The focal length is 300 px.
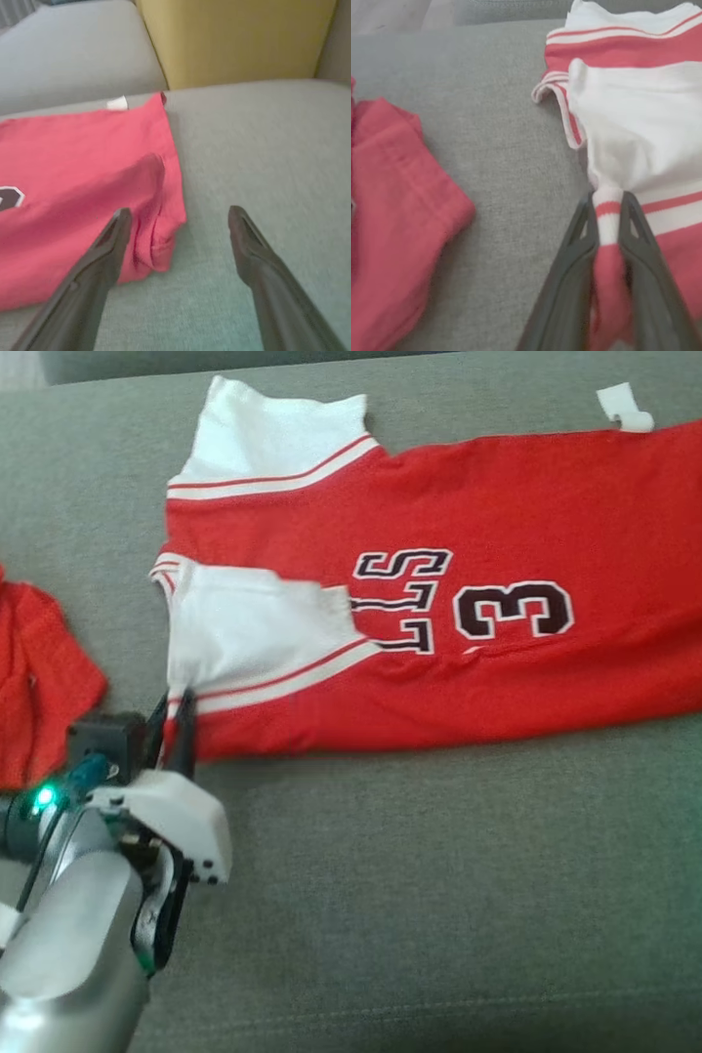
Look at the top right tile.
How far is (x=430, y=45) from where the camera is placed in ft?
0.920

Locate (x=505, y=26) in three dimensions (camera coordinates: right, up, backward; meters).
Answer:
(-0.019, 0.144, -0.297)

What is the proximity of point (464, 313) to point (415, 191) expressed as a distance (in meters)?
0.056

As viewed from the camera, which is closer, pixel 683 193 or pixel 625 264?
pixel 625 264

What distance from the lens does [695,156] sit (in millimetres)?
118

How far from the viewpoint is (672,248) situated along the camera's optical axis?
4.05 inches

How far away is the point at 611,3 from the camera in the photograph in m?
0.429

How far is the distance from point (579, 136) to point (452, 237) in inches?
2.99

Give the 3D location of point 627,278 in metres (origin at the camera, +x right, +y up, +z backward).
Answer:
(0.026, -0.027, -0.073)

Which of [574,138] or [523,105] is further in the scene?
[523,105]

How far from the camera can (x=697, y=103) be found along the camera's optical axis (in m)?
0.141

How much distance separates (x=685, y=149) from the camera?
119 millimetres

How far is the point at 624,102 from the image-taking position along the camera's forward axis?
0.151m

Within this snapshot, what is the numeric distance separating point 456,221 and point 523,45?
0.178 m

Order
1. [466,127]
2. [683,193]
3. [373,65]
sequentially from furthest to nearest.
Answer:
1. [373,65]
2. [466,127]
3. [683,193]

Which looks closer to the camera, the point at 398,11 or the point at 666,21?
the point at 666,21

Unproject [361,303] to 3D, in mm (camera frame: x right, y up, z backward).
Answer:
(-55, -43, -115)

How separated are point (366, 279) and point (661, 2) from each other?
50.8 centimetres

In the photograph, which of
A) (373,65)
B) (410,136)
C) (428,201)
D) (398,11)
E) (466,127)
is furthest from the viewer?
(398,11)

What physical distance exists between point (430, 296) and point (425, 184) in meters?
0.049

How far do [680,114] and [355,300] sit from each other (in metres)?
0.155

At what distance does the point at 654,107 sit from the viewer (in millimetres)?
145

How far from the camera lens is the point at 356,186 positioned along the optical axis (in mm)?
142
